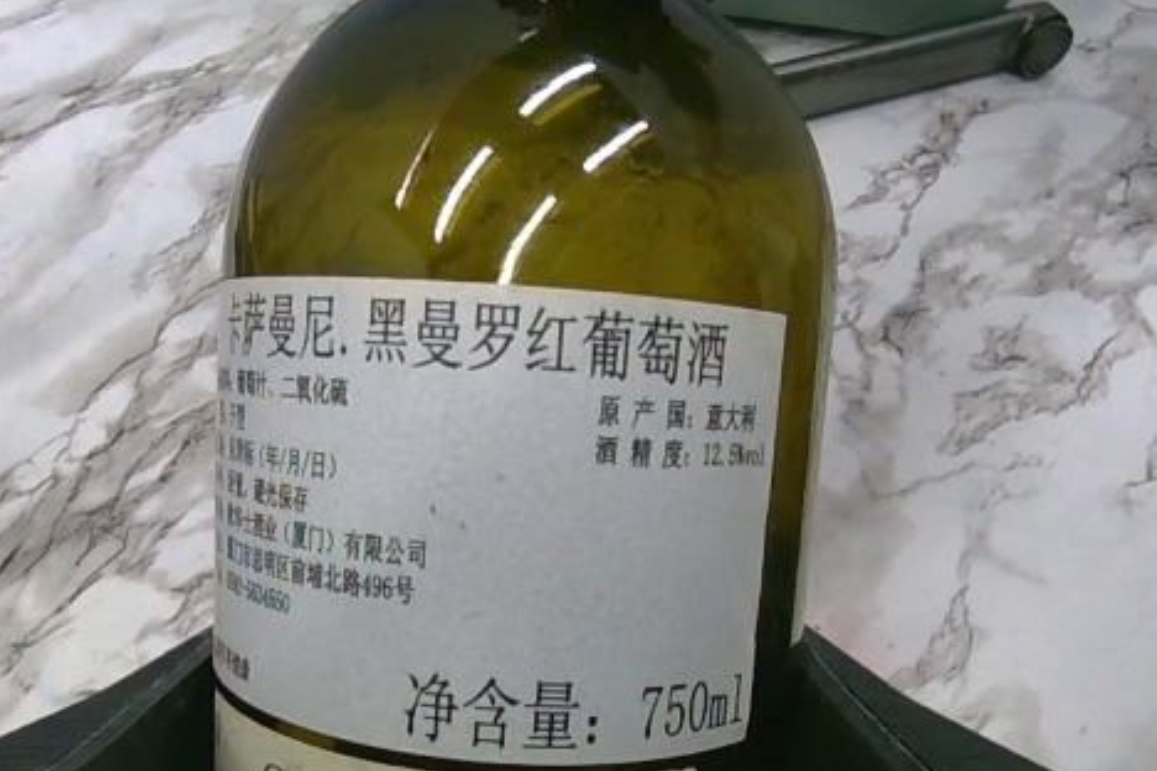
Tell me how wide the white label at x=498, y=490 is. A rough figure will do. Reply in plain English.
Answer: Roughly 2 in.
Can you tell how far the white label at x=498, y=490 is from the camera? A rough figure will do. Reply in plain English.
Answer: It's 4 in away.
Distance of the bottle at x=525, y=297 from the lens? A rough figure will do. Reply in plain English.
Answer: The depth is 3 in.
